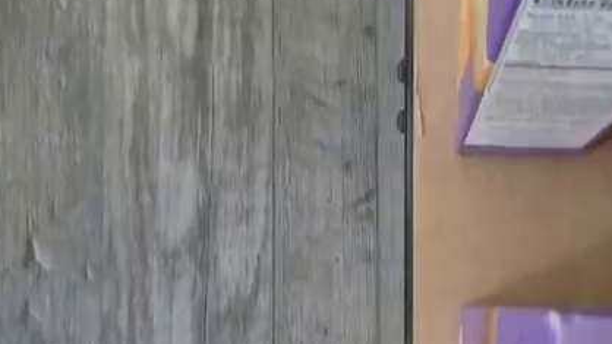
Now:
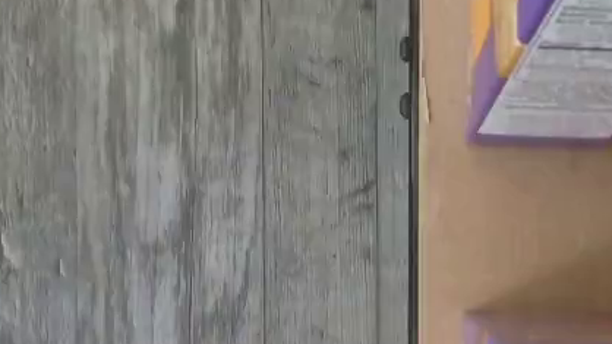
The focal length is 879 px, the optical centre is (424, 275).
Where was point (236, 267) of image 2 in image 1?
[248, 270]
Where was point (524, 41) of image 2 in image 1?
[493, 60]
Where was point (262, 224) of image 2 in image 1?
[272, 231]
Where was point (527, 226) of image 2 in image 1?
[511, 228]
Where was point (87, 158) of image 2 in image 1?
[112, 171]
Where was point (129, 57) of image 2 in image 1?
[152, 79]
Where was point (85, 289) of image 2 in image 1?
[110, 289]
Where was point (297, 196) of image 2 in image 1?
[304, 205]
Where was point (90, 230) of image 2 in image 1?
[114, 236]
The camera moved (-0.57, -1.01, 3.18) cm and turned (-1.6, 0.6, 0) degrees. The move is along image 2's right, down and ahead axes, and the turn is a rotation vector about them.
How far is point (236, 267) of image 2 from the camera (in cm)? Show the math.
In image 1: (248, 270)
Lens distortion: small
Without the rotation = (248, 270) rotated by (1.6, -0.6, 0) degrees = (238, 245)
Parallax in y = 245 - 267 = -22 px
Pixels from centre = 245 - 275 = -30 px
Depth = (focal length * move down - pixels from centre * move ahead) / parallax = (879 * (-1.01) - (-30) * 3.18) / (-22) = (-887.79 - (-95.4)) / (-22) = -792.39 / (-22) = 36.0 cm
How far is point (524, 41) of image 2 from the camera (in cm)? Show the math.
In image 1: (493, 60)
Lens distortion: small
Without the rotation = (493, 60) rotated by (1.6, -0.6, 0) degrees = (484, 34)
Parallax in x = 484 - 524 = -40 px
Pixels from centre = 484 - 424 = 60 px
Depth = (focal length * move right - pixels from centre * move ahead) / parallax = (879 * (-0.57) - 60 * 3.18) / (-40) = (-501.03 - 190.8) / (-40) = -691.83 / (-40) = 17.3 cm
